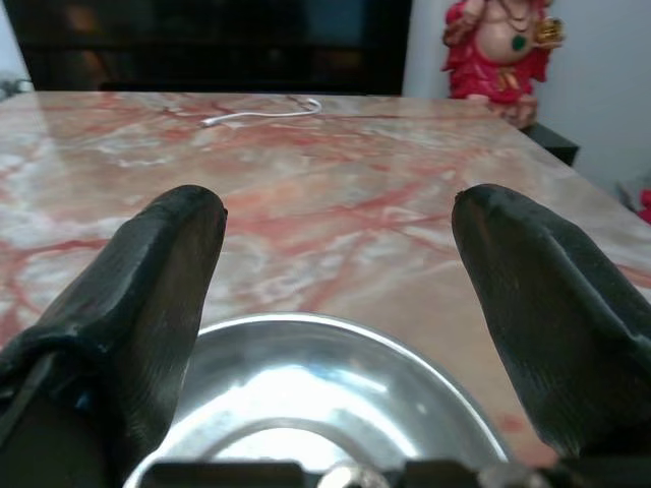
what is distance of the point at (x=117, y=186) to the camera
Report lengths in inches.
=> It's about 17.4 inches away.
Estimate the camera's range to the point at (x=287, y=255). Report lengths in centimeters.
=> The point at (x=287, y=255) sits about 34.2 centimeters away.
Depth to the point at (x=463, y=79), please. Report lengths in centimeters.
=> 116.7 centimeters from the camera.
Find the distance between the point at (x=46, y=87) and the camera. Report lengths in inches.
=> Its depth is about 45.5 inches.
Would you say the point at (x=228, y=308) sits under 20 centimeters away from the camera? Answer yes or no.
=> no
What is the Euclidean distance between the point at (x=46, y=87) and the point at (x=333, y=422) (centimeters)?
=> About 133.2 centimeters, straight-line.
